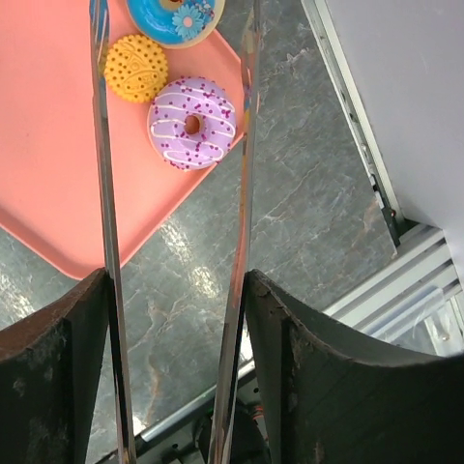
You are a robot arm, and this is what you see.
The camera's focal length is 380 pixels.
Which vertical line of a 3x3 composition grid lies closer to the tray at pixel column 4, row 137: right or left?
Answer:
left
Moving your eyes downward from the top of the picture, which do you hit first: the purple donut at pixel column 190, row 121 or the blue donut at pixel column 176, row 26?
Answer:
the blue donut
